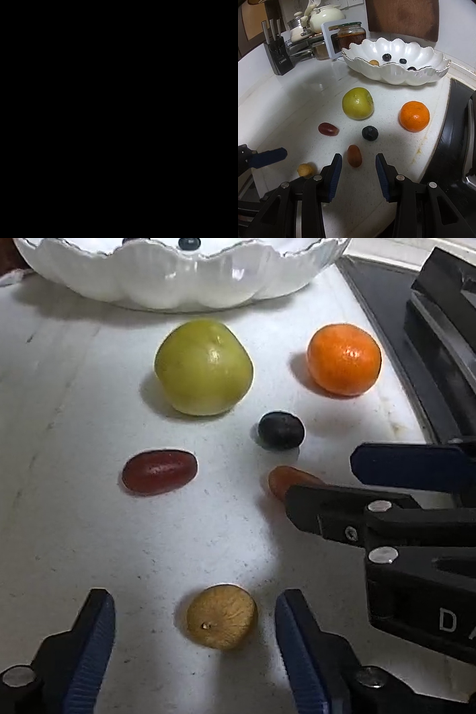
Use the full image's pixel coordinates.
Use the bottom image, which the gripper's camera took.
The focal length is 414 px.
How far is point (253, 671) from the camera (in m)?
0.13
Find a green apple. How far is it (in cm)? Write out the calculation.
Location: (204, 367)
Edges: (173, 330), (231, 408)
Size in pixels = √((231 - 173)² + (408 - 330)²) = 97 px
Physical size ≈ 4.6 cm
Depth = focal length × physical size / size in pixels = 414 × 4.6 / 97 = 19.6 cm
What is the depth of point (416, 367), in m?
0.25
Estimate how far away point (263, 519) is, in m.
0.17
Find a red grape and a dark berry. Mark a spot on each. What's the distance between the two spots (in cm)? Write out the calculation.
Red grape: at (159, 471), depth ≈ 17.1 cm
Dark berry: at (280, 430), depth ≈ 19.0 cm
Offset across the image ≈ 5.9 cm
Depth offset = 19.0 - 17.1 = 1.9 cm
Straight-line distance = √(offset across the image² + depth offset²) = √(5.9² + 1.9²) = 6.2 cm
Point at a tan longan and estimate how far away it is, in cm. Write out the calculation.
Location: (221, 615)
Edges: (186, 605), (254, 626)
Size in pixels = √((254 - 186)² + (626 - 605)²) = 71 px
Physical size ≈ 2.3 cm
Depth = focal length × physical size / size in pixels = 414 × 2.3 / 71 = 13.4 cm
